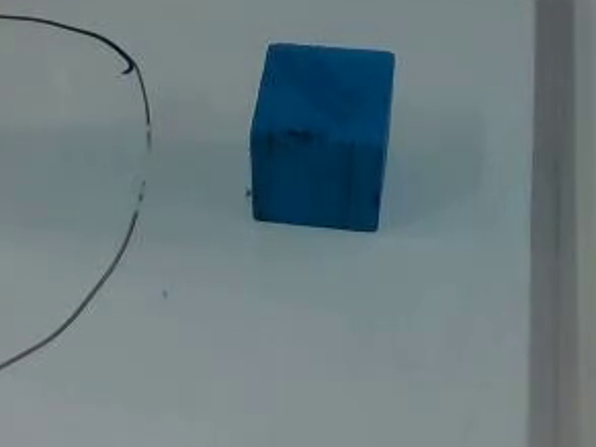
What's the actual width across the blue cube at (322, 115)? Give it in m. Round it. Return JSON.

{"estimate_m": 0.05}

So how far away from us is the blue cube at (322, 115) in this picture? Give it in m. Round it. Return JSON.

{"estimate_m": 0.45}

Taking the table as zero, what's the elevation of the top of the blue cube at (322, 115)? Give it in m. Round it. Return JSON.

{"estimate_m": 0.06}

